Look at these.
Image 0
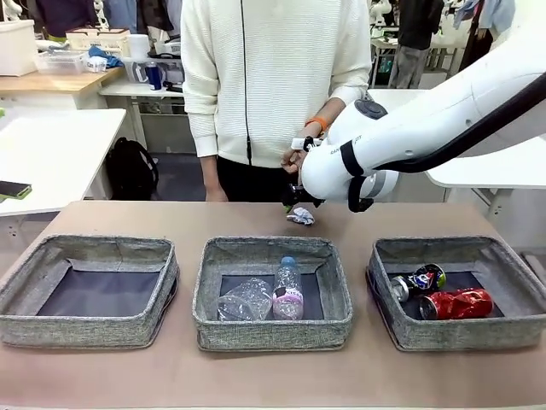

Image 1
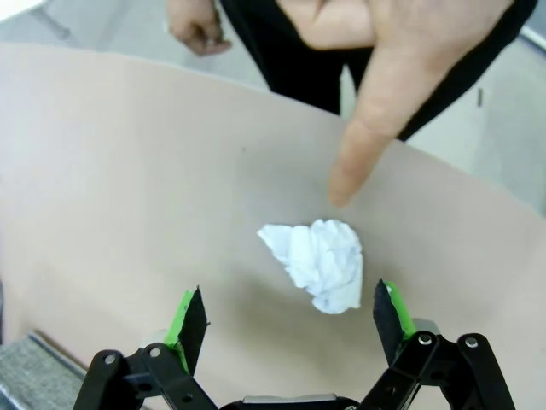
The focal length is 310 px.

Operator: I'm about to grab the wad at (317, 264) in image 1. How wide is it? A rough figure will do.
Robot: 46 mm
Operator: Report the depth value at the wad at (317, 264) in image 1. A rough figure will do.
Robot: 172 mm
